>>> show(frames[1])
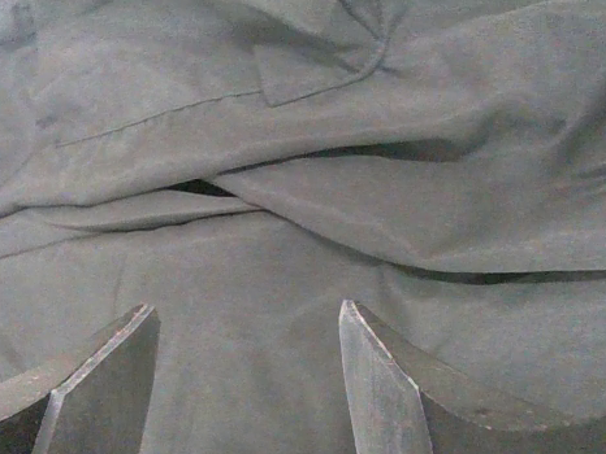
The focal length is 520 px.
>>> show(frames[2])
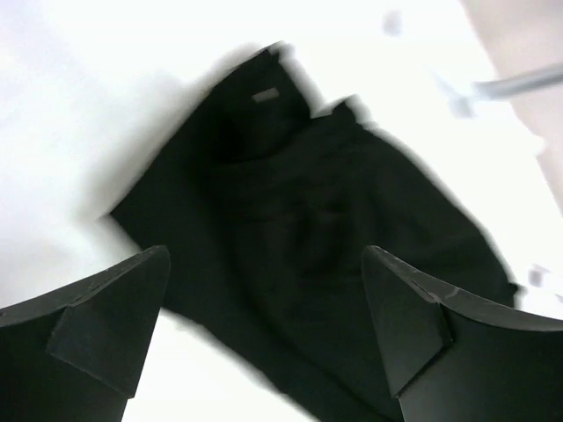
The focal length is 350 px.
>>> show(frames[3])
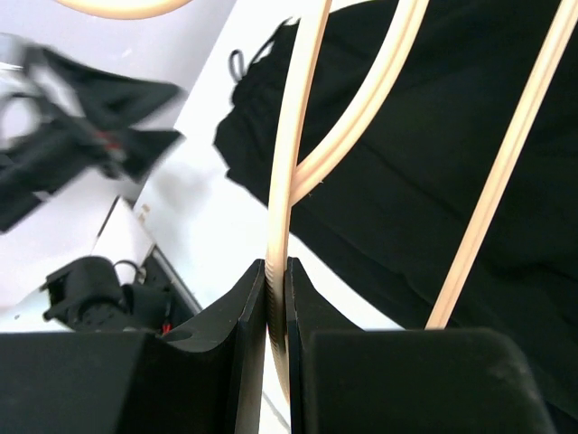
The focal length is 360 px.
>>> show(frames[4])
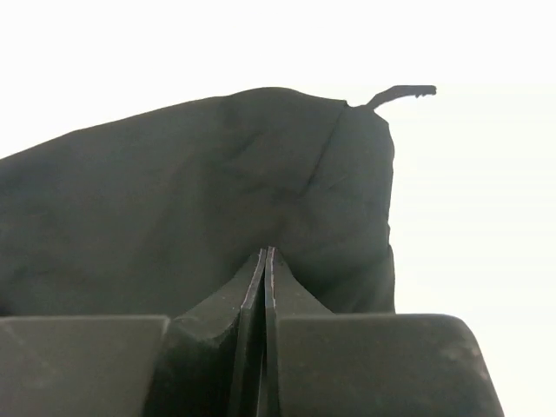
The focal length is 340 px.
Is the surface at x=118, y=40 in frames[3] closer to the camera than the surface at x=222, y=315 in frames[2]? nope
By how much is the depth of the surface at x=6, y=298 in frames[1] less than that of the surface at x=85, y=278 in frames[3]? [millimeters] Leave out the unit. 124
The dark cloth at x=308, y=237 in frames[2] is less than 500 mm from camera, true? yep
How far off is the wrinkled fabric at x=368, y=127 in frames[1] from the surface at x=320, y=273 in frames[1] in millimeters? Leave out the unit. 61
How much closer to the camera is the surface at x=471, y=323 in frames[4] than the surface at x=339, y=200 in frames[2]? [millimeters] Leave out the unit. 64
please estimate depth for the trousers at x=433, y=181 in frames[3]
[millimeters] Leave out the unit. 240
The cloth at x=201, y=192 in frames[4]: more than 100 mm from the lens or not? yep
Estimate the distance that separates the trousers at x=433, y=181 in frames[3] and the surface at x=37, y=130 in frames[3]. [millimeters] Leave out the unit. 338
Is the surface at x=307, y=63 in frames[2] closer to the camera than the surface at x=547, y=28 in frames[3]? nope
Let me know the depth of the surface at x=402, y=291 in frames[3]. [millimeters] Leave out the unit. 276
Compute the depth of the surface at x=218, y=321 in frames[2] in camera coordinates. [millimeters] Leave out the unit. 235
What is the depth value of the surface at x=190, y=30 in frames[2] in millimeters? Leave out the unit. 248
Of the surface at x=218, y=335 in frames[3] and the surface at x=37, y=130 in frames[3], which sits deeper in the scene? surface at x=37, y=130 in frames[3]
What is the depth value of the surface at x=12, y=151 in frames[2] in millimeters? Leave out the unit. 190
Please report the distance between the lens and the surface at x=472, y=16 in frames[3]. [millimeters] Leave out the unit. 257
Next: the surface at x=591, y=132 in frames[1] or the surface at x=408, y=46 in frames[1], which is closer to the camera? surface at x=591, y=132 in frames[1]
